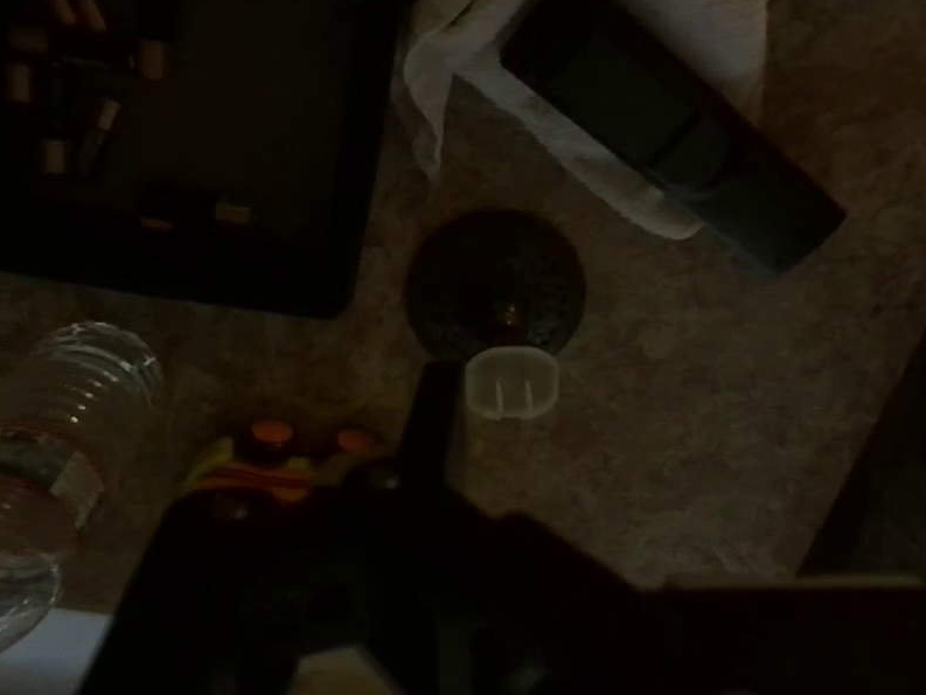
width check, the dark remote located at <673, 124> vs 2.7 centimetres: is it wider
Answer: Yes.
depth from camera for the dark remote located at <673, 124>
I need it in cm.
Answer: ~37.9 centimetres.
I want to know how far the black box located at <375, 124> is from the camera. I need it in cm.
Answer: ~36.3 centimetres.
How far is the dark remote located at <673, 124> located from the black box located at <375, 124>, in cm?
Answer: ~13.0 centimetres.
